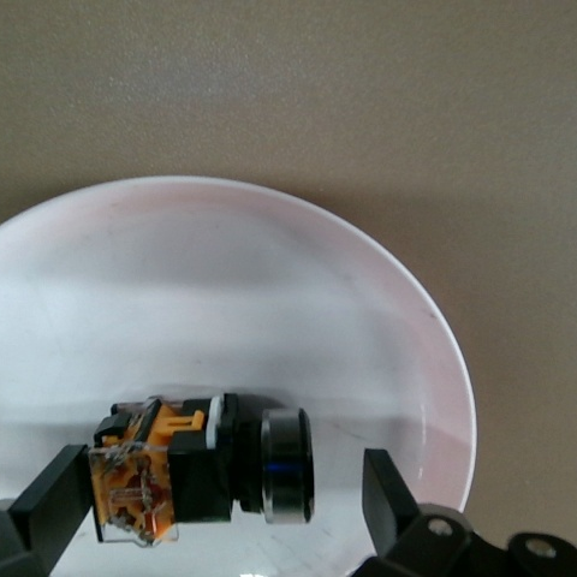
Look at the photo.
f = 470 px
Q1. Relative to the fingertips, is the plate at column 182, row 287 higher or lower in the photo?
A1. higher

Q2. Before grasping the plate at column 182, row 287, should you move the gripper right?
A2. no

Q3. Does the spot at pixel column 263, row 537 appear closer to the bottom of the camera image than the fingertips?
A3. yes

